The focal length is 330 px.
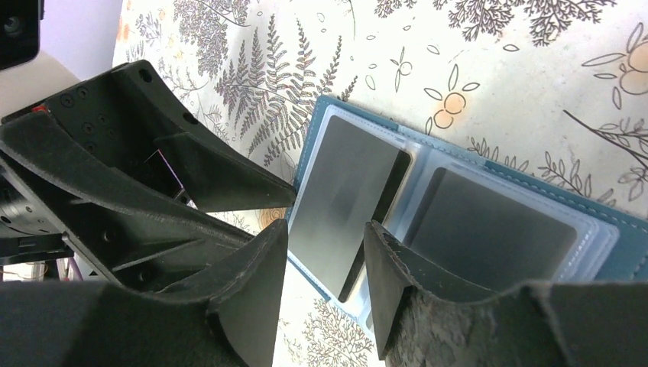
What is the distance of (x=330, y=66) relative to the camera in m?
0.192

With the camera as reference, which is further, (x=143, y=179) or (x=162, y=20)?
(x=162, y=20)

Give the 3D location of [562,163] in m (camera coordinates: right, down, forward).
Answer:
(0.083, -0.009, 0.116)

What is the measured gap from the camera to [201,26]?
0.304 meters

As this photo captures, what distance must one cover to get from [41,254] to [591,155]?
0.422 metres

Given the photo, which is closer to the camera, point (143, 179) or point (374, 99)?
point (374, 99)

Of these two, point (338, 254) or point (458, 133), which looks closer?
point (458, 133)

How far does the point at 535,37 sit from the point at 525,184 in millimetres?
55

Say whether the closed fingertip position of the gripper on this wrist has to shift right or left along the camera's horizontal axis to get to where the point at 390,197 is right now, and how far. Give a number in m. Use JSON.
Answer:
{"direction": "right", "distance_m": 0.030}

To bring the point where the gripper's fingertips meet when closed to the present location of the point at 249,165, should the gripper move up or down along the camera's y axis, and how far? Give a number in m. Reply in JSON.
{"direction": "up", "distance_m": 0.031}

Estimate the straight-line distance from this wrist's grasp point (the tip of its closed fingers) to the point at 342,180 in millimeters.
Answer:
32

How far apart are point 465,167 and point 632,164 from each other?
0.050m

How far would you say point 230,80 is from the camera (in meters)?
0.268

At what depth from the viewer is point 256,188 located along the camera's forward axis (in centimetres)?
20.0

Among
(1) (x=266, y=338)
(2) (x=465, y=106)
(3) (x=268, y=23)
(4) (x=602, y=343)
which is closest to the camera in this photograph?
(4) (x=602, y=343)

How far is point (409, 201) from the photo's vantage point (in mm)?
146

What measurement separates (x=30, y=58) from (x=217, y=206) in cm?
11.9

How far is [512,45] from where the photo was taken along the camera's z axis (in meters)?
0.127

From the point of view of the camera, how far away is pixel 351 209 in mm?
168

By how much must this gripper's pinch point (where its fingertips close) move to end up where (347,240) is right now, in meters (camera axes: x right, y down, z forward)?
(0.011, 0.009, 0.020)

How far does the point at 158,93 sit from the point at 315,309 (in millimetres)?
156

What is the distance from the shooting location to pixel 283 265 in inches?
5.20

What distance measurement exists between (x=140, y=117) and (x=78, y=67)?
47.5cm

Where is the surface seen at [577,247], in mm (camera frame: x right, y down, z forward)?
(81, 19, 105)

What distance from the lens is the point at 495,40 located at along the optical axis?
0.131 m

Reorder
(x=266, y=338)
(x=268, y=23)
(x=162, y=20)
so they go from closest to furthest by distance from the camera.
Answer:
(x=266, y=338) → (x=268, y=23) → (x=162, y=20)

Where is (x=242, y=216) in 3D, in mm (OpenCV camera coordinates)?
(-65, 23, 255)
